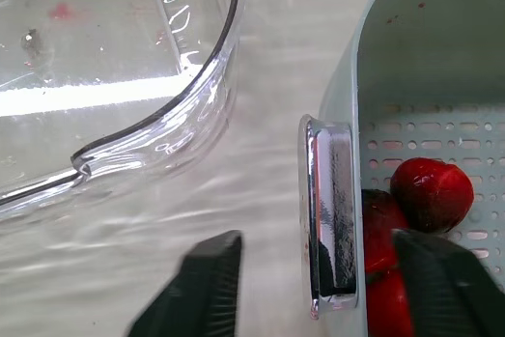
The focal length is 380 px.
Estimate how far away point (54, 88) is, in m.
0.15
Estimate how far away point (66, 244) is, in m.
0.14
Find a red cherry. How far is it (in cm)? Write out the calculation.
Pixel: (432, 190)
Edge pixels: (413, 158), (454, 225)
Apparent span = √((454 − 413)² + (225 − 158)²) = 79 px
True span ≈ 3.2 cm
Distance from the camera = focal length × true span / apparent span = 380 × 3.2 / 79 = 15.4 cm
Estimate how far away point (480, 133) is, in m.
0.16
